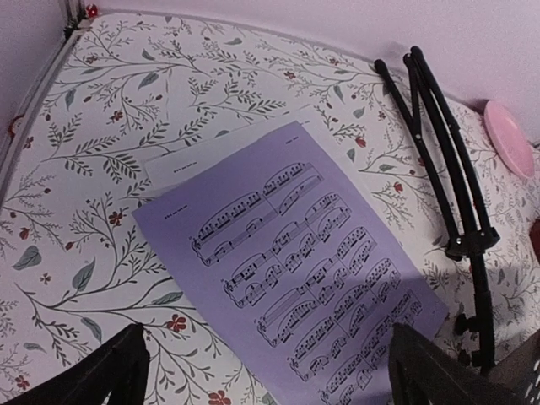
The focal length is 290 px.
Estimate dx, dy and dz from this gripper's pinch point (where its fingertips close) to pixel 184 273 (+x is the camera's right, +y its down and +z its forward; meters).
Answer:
(-0.071, 0.012, 0.138)

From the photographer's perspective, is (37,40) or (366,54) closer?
(37,40)

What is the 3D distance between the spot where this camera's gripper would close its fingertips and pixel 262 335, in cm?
15.2

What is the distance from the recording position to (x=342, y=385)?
229mm

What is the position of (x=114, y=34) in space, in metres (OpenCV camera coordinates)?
(-0.210, -0.226, 0.312)

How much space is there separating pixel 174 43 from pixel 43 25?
217 mm

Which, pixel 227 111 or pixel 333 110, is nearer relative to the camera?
pixel 227 111

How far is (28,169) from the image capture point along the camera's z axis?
222 millimetres

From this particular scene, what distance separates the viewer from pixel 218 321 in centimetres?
22.4

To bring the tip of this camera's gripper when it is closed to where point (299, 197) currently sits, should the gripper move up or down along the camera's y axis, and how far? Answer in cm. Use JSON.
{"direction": "up", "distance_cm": 5.3}

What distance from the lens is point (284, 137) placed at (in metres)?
0.315

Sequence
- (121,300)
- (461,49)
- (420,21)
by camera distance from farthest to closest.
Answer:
(461,49) → (420,21) → (121,300)

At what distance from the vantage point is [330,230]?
0.286 meters

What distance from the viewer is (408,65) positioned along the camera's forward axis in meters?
0.384

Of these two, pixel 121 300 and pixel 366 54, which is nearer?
pixel 121 300

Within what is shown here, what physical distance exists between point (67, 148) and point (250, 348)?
0.263m

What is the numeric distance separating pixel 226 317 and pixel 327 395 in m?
0.123

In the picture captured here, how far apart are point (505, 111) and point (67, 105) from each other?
84.1 cm

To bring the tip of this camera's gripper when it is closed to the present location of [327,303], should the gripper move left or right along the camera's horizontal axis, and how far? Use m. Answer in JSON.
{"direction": "right", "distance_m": 0.057}

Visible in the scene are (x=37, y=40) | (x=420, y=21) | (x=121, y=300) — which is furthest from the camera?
(x=420, y=21)

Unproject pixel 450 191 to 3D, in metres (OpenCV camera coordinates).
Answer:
(0.269, -0.010, 0.367)

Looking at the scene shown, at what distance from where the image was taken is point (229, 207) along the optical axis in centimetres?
26.7

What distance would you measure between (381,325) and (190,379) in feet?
0.632

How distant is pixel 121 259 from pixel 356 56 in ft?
1.473

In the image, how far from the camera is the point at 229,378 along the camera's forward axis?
210 mm

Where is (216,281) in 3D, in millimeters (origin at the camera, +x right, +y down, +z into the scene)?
(-44, 71, 237)

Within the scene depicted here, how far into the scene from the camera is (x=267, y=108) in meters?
0.326
